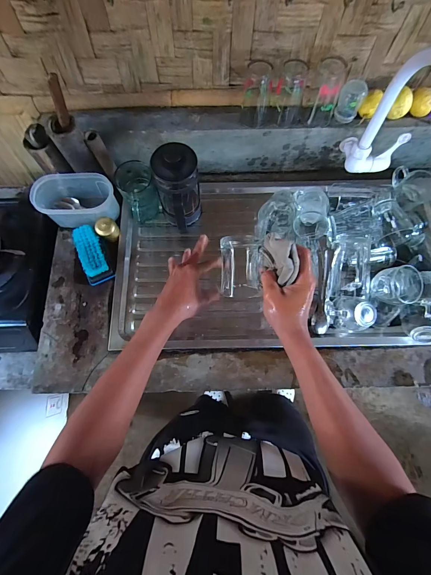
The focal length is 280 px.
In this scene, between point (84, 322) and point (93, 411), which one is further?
point (84, 322)

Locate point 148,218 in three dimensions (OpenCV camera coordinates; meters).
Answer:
(-0.153, -0.158, 0.638)

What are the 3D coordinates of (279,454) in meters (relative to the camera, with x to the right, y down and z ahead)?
(0.085, 0.223, 0.371)

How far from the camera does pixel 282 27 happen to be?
0.496 meters

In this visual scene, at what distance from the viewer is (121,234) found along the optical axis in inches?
25.28

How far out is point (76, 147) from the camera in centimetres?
54.6

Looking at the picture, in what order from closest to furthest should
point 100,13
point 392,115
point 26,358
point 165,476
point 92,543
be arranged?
point 92,543, point 165,476, point 100,13, point 392,115, point 26,358

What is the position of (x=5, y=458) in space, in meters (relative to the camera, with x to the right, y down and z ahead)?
(-0.663, 0.542, 0.878)

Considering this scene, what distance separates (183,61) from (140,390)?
61.2 centimetres

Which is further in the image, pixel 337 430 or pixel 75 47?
pixel 75 47

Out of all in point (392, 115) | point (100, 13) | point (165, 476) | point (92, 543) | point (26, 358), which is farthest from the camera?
point (26, 358)

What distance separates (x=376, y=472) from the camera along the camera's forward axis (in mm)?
331

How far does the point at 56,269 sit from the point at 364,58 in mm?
770

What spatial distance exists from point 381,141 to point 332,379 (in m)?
0.555

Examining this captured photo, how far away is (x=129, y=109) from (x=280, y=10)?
0.345m

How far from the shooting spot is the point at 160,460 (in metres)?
0.355

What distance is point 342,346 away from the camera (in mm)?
573

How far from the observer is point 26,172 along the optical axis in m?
0.751

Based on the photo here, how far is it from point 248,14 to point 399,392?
1.584 m

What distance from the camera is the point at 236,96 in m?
0.596

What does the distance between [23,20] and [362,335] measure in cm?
85.7

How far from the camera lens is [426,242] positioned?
0.640 m

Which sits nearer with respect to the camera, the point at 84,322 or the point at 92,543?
the point at 92,543
